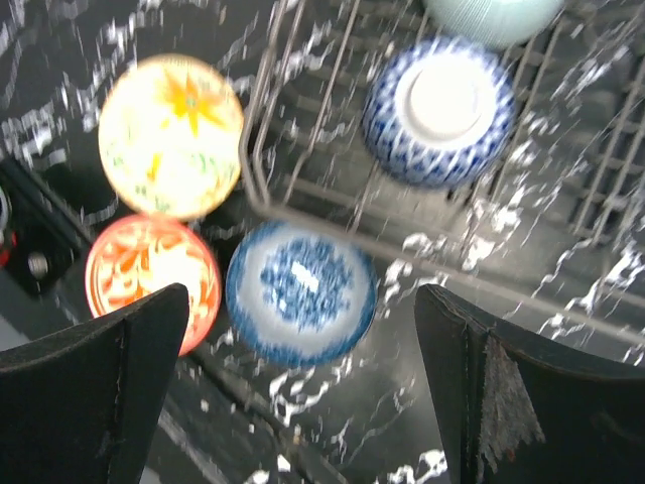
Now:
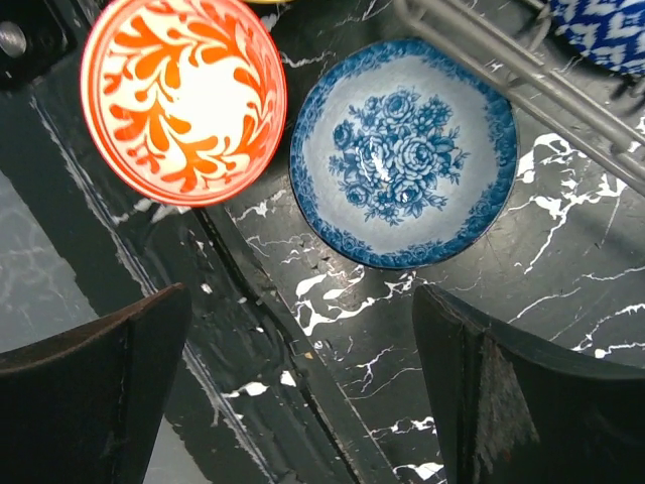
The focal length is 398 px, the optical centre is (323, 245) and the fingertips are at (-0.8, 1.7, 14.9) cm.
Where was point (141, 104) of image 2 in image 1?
[128, 289]
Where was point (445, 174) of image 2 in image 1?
[346, 283]
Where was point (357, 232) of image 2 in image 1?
[293, 342]
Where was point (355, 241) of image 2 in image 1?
[289, 352]
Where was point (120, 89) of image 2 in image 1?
[112, 285]
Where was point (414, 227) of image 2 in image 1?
[333, 327]
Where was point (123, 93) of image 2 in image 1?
[115, 287]
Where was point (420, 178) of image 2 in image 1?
[331, 289]
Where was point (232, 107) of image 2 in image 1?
[190, 274]
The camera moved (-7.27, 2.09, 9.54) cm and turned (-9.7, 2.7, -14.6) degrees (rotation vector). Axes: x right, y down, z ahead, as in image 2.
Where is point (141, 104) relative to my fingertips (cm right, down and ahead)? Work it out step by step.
Match in image 1: (128, 289)
Lens distortion: small
Without the rotation = (128, 289) rotated by (9.7, -2.7, 14.6) degrees = (107, 168)
Parallax in y = 168 - 104 = 64 px
Pixels from centre = 168 - 245 = -77 px
Depth = (focal length * move down - pixels from centre * move ahead) / parallax = (398 * 2.09 - (-77) * 9.54) / 64 = (831.82 - (-734.58)) / 64 = 1566.4 / 64 = 24.5 cm
Right of the camera ≈ -11.3 cm
Down from the camera ≈ -8.8 cm
From the fingertips = (right, down, depth) - fingertips = (-11.3, -8.8, 24.5) - (-0.8, 1.7, 14.9) = (-10.5, -10.5, 9.6) cm
Between the fingers? no
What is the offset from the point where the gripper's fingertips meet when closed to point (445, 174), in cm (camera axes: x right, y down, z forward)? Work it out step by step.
Match in image 1: (346, 283)
Lens distortion: small
Without the rotation = (346, 283) rotated by (9.7, -2.7, 14.6) degrees = (326, 218)
Parallax in x = 326 - 445 = -119 px
Pixels from centre = 326 - 323 = 3 px
Depth = (focal length * move right - pixels from centre * move ahead) / parallax = (398 * (-7.27) - 3 * 9.54) / (-119) = (-2893.46 - 28.62) / (-119) = -2922.08 / (-119) = 24.6 cm
Right of the camera = (x - centre x) * depth / focal length = (445 - 323) * 24.6 / 398 = 7.5 cm
Down from the camera = (y - centre y) * depth / focal length = (174 - 245) * 24.6 / 398 = -4.4 cm
From the fingertips = (right, down, depth) - fingertips = (7.5, -4.4, 24.6) - (-0.8, 1.7, 14.9) = (8.3, -6.1, 9.7) cm
Between the fingers? no
